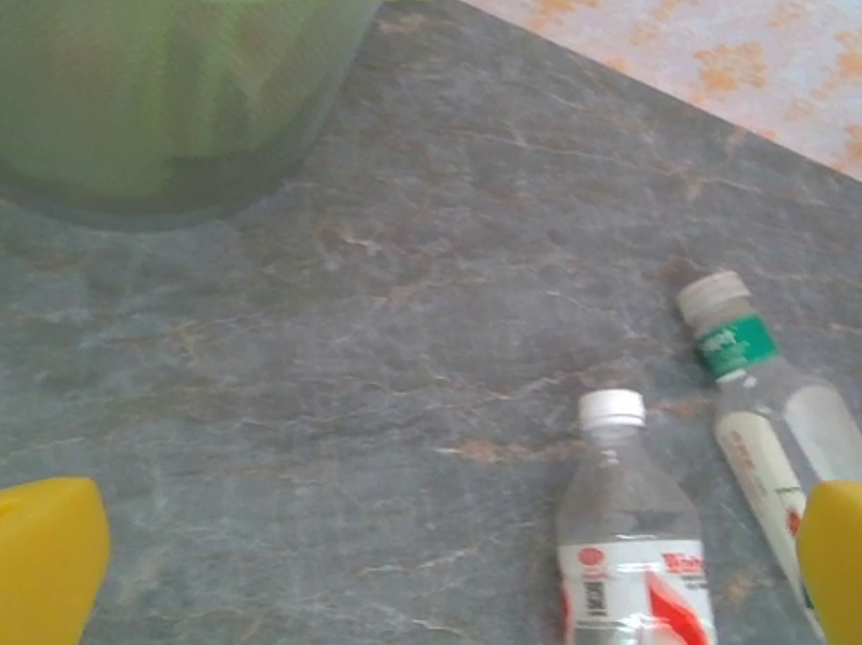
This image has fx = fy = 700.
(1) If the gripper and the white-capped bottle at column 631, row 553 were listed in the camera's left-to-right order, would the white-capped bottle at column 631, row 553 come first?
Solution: No
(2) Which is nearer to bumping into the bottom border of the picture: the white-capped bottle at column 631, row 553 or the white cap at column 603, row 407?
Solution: The white-capped bottle
